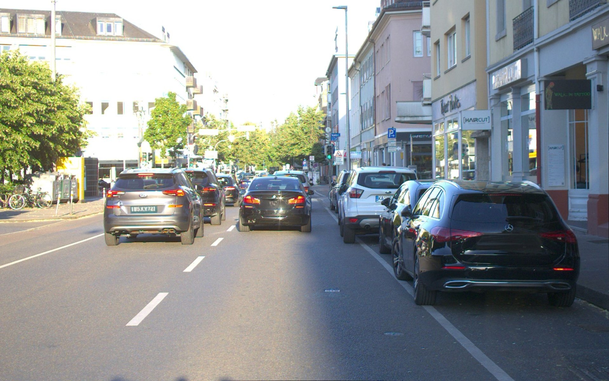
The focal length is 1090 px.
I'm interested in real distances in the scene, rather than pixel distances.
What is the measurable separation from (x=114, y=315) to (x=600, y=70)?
44.3 feet

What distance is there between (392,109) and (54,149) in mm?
26075

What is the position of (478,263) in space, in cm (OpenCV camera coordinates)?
(190, 82, 1170)

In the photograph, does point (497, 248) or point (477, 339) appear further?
point (497, 248)

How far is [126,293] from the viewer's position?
45.9 feet

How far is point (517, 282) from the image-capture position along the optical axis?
11657 mm

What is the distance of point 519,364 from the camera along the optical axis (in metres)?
8.95

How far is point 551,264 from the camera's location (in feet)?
38.2

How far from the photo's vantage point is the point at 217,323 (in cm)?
1133

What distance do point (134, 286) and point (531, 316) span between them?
5735 millimetres

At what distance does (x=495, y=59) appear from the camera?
35.8 metres

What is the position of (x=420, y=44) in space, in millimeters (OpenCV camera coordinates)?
(7093, -8499, 65383)

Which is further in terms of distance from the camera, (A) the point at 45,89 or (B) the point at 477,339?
(A) the point at 45,89

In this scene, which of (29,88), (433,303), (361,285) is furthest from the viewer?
(29,88)

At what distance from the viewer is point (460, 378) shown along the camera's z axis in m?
8.31

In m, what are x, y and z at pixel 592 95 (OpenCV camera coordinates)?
(5.88, -1.82, 21.99)

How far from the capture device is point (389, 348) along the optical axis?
31.9 feet

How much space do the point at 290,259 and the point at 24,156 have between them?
31.8 metres

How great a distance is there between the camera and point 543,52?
2719 cm

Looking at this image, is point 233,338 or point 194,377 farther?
point 233,338

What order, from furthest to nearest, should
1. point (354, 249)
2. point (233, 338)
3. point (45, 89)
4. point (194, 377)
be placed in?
1. point (45, 89)
2. point (354, 249)
3. point (233, 338)
4. point (194, 377)

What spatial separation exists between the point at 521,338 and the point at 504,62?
75.7ft

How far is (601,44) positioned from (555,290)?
461 inches
